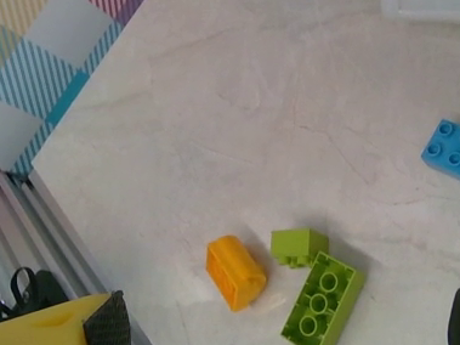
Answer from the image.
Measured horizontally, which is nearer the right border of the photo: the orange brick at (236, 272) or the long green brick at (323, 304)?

the long green brick

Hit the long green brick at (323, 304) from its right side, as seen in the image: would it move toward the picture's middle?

yes

